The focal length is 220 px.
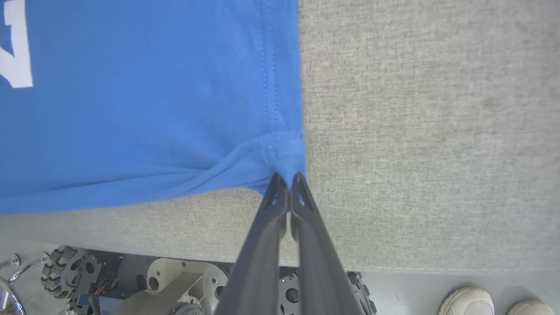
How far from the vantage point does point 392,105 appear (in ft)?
0.324

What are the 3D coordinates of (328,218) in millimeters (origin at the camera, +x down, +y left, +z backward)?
(35, -27, -121)

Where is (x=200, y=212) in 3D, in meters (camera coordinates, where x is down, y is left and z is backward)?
(0.037, 0.052, -0.141)

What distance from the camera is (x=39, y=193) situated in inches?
6.26

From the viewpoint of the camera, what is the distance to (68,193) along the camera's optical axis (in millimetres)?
152

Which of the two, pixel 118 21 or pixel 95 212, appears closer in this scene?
pixel 118 21

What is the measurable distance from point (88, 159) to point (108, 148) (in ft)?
0.067

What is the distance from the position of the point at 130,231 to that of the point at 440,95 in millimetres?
214

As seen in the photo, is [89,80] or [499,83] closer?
[499,83]

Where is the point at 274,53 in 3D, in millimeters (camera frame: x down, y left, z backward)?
(-49, 3, -103)

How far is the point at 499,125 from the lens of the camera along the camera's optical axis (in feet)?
0.303

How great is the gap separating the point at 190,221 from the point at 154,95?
8.3 centimetres

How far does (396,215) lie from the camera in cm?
11.2

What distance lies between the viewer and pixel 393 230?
0.115 meters

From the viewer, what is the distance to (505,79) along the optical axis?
88mm

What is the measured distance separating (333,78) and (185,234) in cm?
13.8

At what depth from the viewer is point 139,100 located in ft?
0.403

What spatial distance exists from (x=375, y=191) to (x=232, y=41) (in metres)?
0.105

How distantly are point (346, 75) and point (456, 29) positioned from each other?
49 mm

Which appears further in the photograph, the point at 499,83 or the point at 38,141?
the point at 38,141

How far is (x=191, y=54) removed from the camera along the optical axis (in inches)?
4.37

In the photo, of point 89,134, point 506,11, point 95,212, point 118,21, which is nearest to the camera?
point 506,11

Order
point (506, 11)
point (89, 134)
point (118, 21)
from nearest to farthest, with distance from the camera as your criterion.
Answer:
point (506, 11)
point (118, 21)
point (89, 134)
